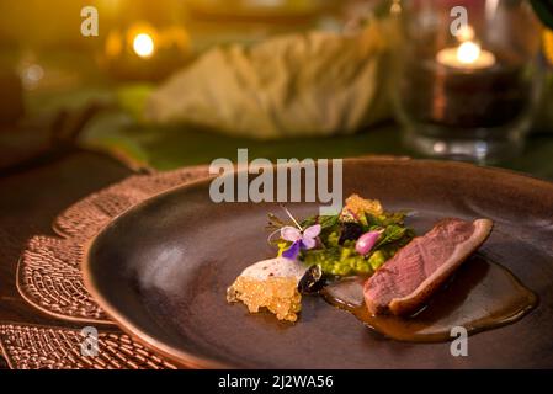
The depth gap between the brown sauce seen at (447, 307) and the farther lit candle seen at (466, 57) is 28.4 centimeters.
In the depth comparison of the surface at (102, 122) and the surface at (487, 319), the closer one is the surface at (487, 319).
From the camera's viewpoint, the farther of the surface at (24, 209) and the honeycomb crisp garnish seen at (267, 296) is the surface at (24, 209).
